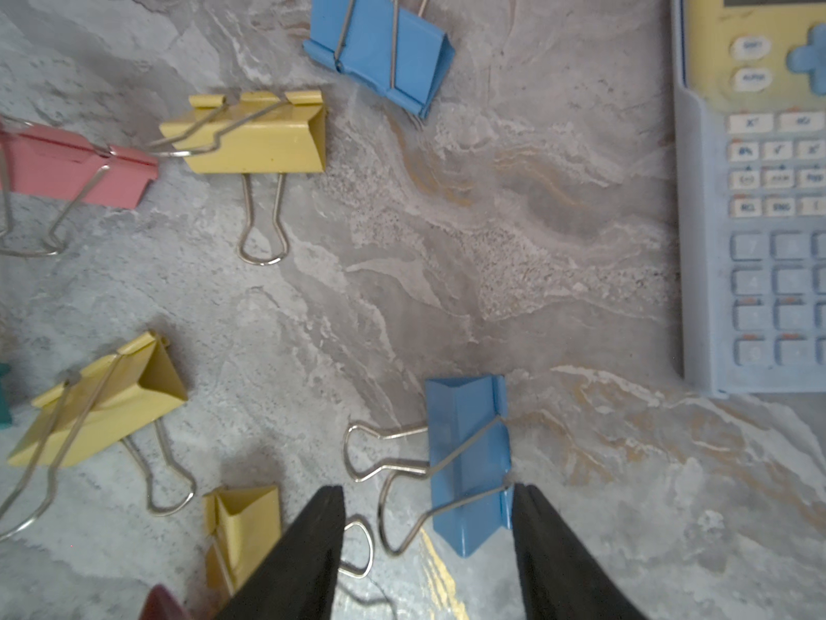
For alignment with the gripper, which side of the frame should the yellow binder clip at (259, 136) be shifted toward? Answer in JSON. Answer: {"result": "right"}
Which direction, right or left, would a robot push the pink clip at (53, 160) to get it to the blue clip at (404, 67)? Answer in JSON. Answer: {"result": "right"}
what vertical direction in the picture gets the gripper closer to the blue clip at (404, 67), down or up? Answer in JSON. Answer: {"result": "up"}
